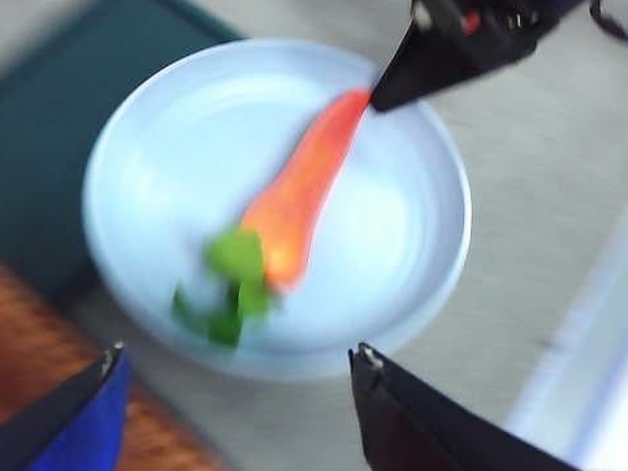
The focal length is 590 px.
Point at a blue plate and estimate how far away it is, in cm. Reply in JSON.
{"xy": [195, 128], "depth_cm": 37.5}
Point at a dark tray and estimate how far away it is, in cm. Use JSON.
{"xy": [0, 154], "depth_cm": 40.2}
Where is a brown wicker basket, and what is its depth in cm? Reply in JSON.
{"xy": [13, 324], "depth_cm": 29.5}
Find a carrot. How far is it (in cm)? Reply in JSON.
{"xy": [304, 186], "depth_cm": 33.6}
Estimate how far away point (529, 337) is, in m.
0.35
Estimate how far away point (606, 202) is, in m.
0.39
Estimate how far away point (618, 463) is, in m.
0.33
